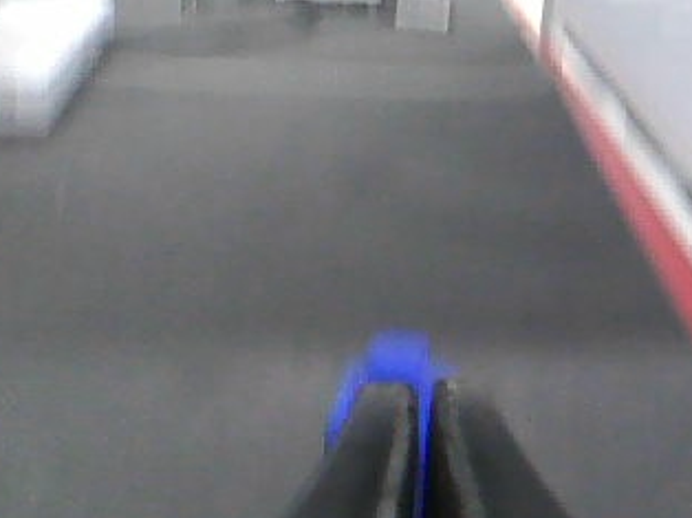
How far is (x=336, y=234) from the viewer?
2.647ft

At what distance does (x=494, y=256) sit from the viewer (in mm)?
771

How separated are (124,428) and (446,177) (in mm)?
473

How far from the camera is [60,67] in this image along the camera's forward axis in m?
1.149

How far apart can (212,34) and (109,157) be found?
665 mm

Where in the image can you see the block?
(393,364)

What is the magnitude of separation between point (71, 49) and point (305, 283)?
24.25 inches

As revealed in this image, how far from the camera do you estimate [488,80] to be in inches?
52.45

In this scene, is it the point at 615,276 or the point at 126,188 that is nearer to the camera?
the point at 615,276

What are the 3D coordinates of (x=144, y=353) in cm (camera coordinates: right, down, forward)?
(-11.1, 5.2, 62.1)

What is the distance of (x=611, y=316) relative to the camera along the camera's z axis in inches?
26.48

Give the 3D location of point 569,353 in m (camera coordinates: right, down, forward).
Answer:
(0.128, 0.054, 0.623)

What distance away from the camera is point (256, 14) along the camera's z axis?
178.4cm

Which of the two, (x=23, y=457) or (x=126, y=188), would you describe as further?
(x=126, y=188)

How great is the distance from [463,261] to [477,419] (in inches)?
25.50

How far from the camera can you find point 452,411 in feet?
0.387

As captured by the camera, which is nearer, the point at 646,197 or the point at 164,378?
the point at 164,378

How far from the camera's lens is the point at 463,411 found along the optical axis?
0.119 m
